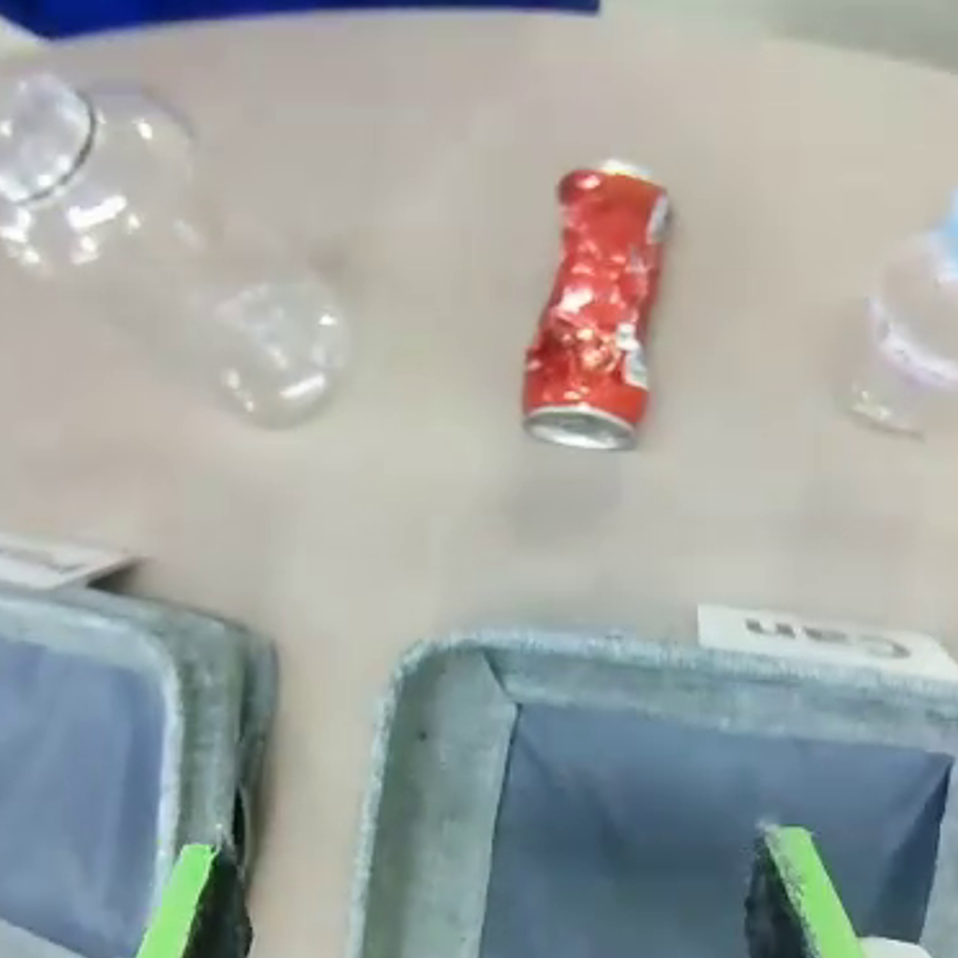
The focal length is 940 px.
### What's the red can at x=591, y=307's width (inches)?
Best guess: 1.8 inches.

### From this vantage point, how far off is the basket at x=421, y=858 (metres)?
I'd estimate 0.409 metres.

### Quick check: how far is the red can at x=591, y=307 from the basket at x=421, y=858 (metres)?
Roughly 0.254 metres in a straight line.

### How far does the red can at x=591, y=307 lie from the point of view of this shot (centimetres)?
Close to 38.8 centimetres.

